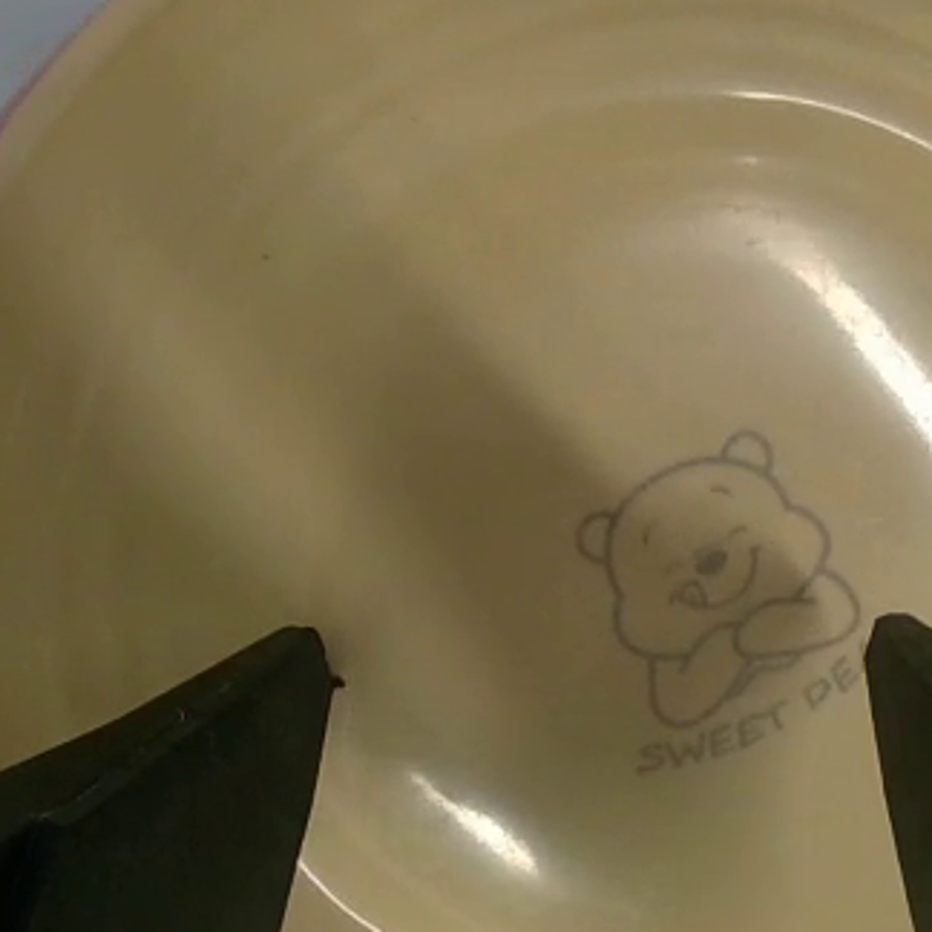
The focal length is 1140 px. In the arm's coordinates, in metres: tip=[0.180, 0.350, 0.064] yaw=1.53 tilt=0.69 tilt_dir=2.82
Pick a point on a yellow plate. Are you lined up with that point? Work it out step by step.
Yellow plate: pixel (660, 231)
Going straight down, the gripper lands at: (570, 599)
Error right in the picture ≈ 0.014 m
Error up in the picture ≈ 0.053 m
Picture right, in the arm's axes = (cos(yaw), sin(yaw)) = (cos(1.53), sin(1.53)) = (0.041, 0.999)
Picture up, in the arm's axes = (-sin(yaw), cos(yaw)) = (-0.999, 0.041)
Move = error right · picture right + error up · picture up = 0.014 · (0.041, 0.999) + 0.053 · (-0.999, 0.041) = (-0.052, 0.016) m
Goal = tip + move = (0.180, 0.350) + (-0.052, 0.016) = (0.128, 0.366) m
Distance to move = √((-0.052)² + 0.016²) = 0.054 m
Lined up (within 0.02 m)? 0.054 ≥ 0.02, so no
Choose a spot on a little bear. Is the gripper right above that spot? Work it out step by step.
Little bear: pixel (714, 553)
Going straight down, the gripper lands at: (570, 599)
Error right in the picture ≈ 0.022 m
Error up in the picture ≈ 0.005 m
Picture right, in the arm's axes = (cos(yaw), sin(yaw)) = (cos(1.53), sin(1.53)) = (0.041, 0.999)
Picture up, in the arm's axes = (-sin(yaw), cos(yaw)) = (-0.999, 0.041)
Move = error right · picture right + error up · picture up = 0.022 · (0.041, 0.999) + 0.005 · (-0.999, 0.041) = (-0.004, 0.022) m
Goal = tip + move = (0.180, 0.350) + (-0.004, 0.022) = (0.176, 0.372) m
Distance to move = √((-0.004)² + 0.022²) = 0.022 m
Lined up (within 0.02 m)? 0.022 ≥ 0.02, so no
